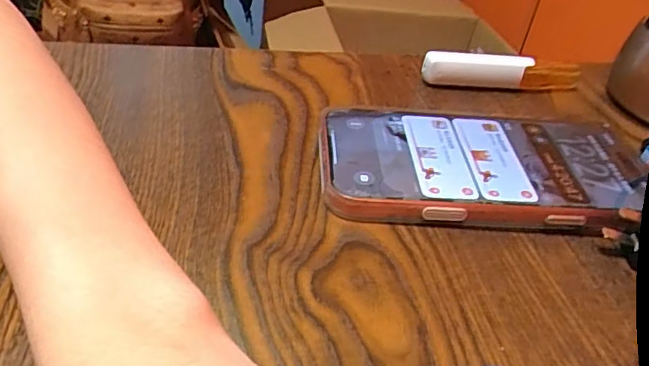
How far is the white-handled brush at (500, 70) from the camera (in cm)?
36.3
